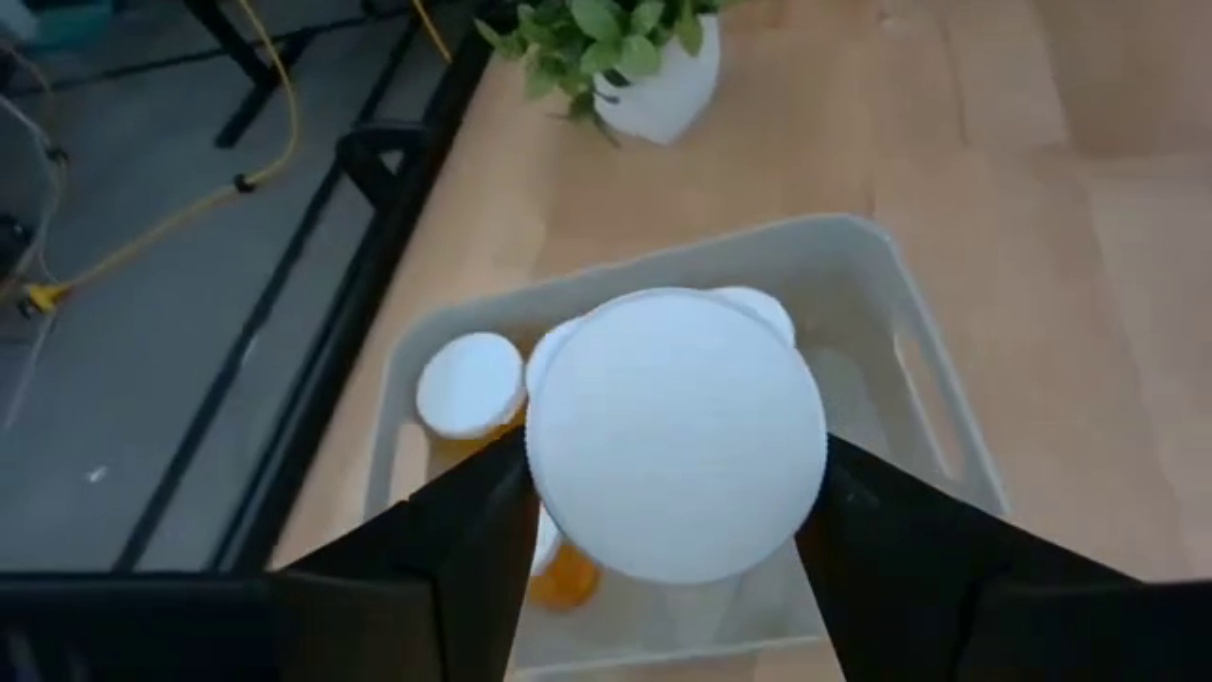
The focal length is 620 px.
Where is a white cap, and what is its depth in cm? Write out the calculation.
Pixel: (675, 417)
Edge pixels: (548, 373), (811, 505)
Size in the image = √((811 − 548)² + (505 − 373)²) = 294 px
Actual size ≈ 4.3 cm
Depth = focal length × actual size ÷ size in the image = 620 × 4.3 ÷ 294 = 9.1 cm
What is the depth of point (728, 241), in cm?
22.8
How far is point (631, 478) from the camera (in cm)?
9.0
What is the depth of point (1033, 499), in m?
0.22
